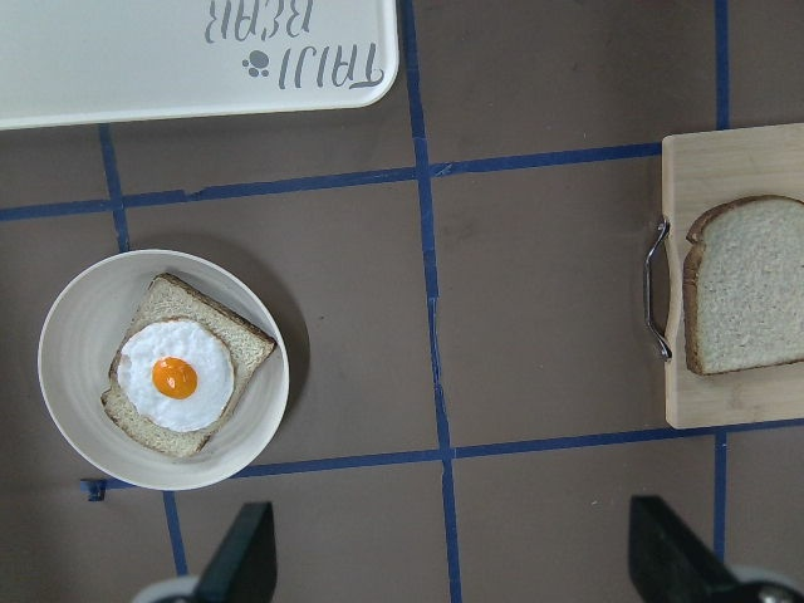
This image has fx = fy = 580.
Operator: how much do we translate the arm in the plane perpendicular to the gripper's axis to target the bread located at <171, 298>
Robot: Left by 19.5 centimetres; up by 2.7 centimetres.
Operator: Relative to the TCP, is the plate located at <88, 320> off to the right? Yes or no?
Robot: No.
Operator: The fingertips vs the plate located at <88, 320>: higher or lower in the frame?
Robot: Lower.
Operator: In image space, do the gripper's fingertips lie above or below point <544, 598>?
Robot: Above.
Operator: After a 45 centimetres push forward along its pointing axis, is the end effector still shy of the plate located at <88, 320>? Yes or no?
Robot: No.
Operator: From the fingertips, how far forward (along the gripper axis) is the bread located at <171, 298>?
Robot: 30.1 centimetres.
